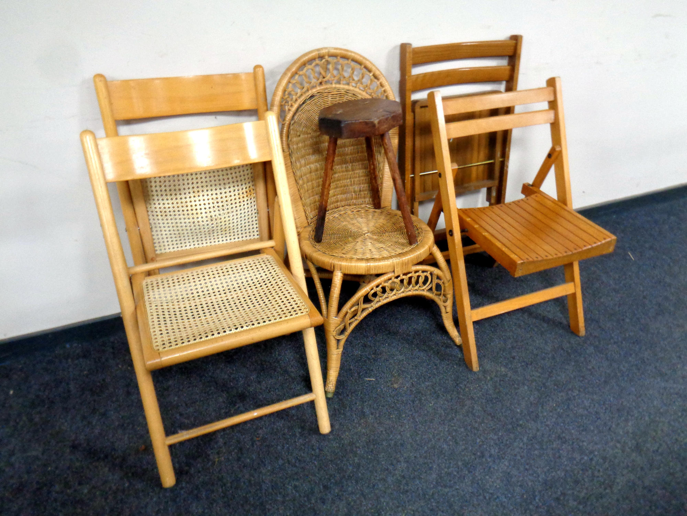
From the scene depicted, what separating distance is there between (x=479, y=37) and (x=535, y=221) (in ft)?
2.62

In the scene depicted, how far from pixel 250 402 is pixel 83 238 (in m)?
0.82

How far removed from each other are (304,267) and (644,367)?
1299 millimetres

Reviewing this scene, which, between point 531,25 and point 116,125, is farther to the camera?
point 531,25

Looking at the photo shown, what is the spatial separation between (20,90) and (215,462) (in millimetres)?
1213

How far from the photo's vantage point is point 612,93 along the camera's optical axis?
2.27 m

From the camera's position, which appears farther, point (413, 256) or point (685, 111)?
point (685, 111)

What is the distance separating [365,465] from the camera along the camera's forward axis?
129cm

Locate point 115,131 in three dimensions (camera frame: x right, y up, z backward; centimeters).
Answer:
(-67, 37, -138)

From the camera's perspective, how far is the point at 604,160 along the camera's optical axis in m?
2.44

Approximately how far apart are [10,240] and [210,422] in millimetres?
897

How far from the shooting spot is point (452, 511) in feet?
3.85

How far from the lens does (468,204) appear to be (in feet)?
7.32

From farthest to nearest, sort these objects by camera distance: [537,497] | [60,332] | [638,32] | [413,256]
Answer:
1. [638,32]
2. [60,332]
3. [413,256]
4. [537,497]

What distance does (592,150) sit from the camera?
7.82 ft

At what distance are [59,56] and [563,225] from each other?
1.63 metres

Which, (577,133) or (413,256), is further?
(577,133)

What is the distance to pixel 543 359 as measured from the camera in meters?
1.63

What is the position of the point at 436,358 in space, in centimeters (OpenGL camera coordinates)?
(33, -35, -165)

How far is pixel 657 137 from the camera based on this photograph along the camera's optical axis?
2.53m

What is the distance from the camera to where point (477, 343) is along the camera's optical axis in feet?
5.62

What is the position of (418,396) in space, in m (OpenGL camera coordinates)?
(0.24, -0.44, -1.50)

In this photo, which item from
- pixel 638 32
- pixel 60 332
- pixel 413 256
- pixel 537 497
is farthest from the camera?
pixel 638 32
